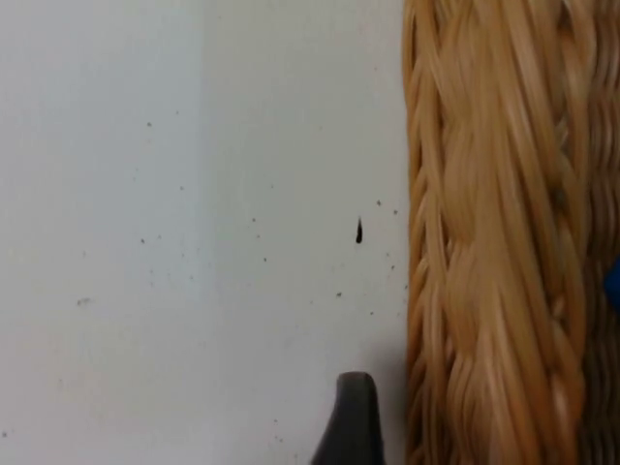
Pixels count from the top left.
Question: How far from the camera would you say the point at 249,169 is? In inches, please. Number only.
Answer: 5.6

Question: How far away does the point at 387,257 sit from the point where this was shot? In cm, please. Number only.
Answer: 15.6

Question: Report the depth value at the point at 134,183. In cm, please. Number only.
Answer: 13.1

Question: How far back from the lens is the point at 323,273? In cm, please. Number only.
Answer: 15.0

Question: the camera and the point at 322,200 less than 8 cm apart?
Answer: no

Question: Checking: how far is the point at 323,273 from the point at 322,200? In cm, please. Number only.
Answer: 1.9

